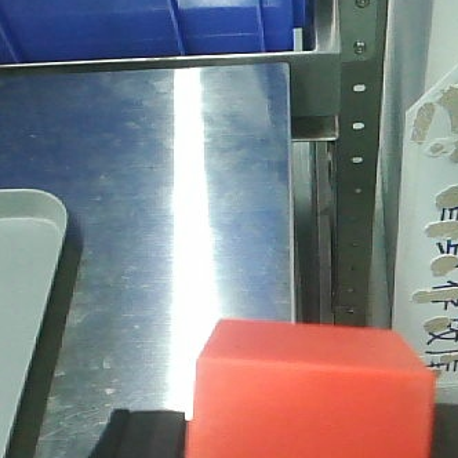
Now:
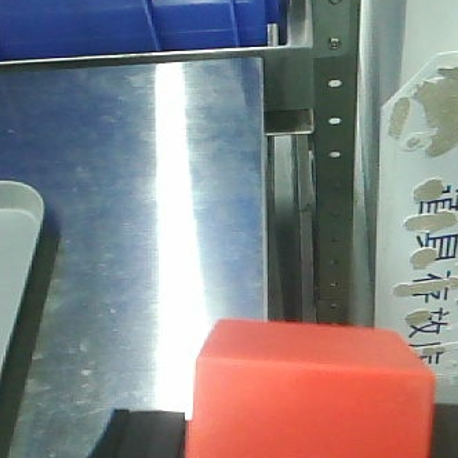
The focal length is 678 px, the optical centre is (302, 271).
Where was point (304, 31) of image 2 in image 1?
[330, 35]
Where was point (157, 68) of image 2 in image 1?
[182, 73]
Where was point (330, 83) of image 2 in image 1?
[354, 88]
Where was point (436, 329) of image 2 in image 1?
[455, 336]
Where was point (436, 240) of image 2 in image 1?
[457, 247]
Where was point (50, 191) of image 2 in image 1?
[73, 199]
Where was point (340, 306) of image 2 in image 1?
[357, 312]
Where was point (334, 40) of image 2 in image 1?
[360, 44]
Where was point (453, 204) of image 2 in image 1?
out of view
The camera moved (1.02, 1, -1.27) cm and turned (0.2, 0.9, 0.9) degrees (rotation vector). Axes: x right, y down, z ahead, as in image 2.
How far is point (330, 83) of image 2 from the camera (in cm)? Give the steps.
Same point in image 1: (354, 88)
Lens distortion: small
Without the rotation = (354, 88) rotated by (-0.2, -0.9, -0.9) degrees = (340, 90)
Shift in x = 340 − 330 = 10 px
Pixels from centre = 340 − 302 = 38 px
Depth = (focal length × move right − pixels from centre × move ahead) / shift = (678 × 1.02 − 38 × (-1.27)) / 10 = (691.56 − (-48.26)) / 10 = 739.82 / 10 = 74.0 cm
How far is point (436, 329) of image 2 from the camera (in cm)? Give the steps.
Same point in image 1: (455, 336)
Lens distortion: small
Without the rotation = (455, 336) rotated by (-0.2, -0.9, -0.9) degrees = (445, 336)
Shift in x = 445 − 436 = 9 px, too small to triangulate
Estimated depth ≈ 111.3 cm
